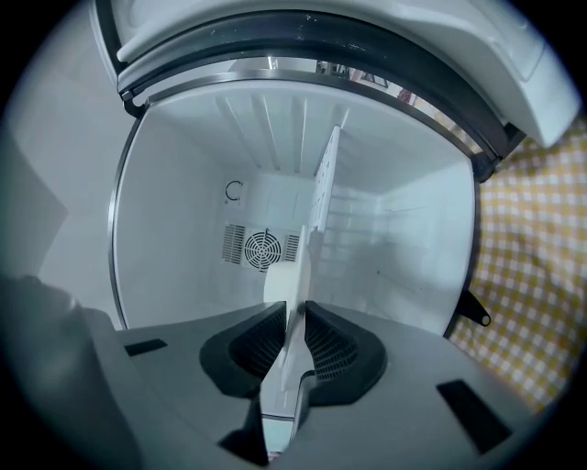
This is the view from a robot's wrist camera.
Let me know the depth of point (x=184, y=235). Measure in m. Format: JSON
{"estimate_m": 0.220}
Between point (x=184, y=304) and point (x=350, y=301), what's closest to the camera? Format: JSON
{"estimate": "point (x=184, y=304)"}
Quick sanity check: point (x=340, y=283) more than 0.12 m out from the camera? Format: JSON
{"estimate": true}
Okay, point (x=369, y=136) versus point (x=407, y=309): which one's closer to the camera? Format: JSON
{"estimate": "point (x=369, y=136)"}
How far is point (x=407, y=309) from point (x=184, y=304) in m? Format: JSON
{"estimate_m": 0.406}
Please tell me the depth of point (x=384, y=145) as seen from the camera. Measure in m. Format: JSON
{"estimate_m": 0.131}
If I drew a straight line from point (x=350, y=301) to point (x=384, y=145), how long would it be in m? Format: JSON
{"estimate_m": 0.317}
